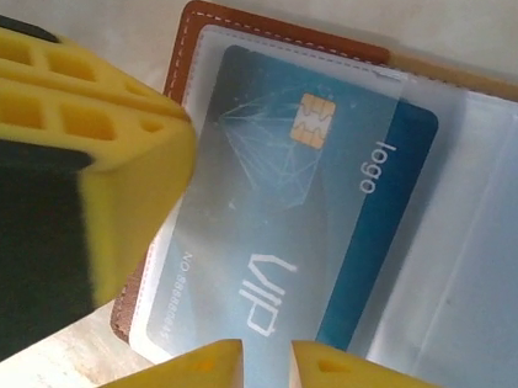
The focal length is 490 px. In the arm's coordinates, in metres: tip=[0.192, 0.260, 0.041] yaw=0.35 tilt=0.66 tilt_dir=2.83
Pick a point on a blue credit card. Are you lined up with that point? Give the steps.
Blue credit card: at (309, 163)
Where the gripper would land if lowered vertically: (318, 326)
Error right in the image ≈ -0.002 m
Error up in the image ≈ 0.038 m
Image right, in the arm's axes = (cos(yaw), sin(yaw)) = (cos(0.35), sin(0.35)) = (0.939, 0.343)
Image up, in the arm's axes = (-sin(yaw), cos(yaw)) = (-0.343, 0.939)
Move = error right × image right + error up × image up = -0.002 × (0.939, 0.343) + 0.038 × (-0.343, 0.939) = (-0.015, 0.035) m
Target = tip + move = (0.192, 0.260) + (-0.015, 0.035) = (0.177, 0.295) m
Length of the move = √((-0.015)² + 0.035²) = 0.038 m
Lined up (within 0.02 m)? 0.038 ≥ 0.02, so no
